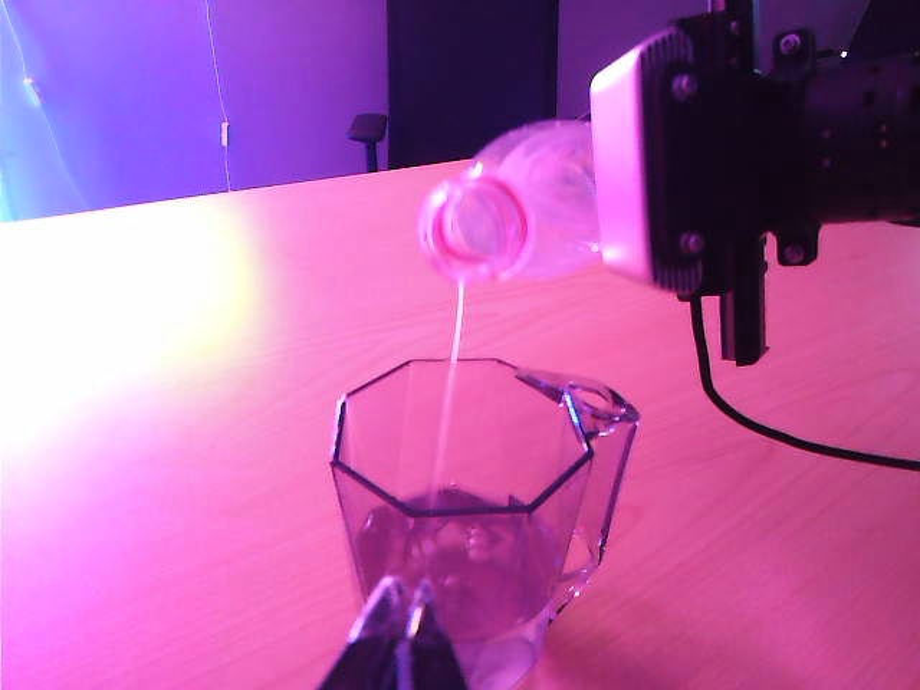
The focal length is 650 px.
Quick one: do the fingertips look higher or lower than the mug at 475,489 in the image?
lower
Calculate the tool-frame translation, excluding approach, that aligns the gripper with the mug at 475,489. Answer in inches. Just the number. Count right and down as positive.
(0.4, 3.7)
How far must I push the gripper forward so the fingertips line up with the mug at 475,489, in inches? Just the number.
5.2
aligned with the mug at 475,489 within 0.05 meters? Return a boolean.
false
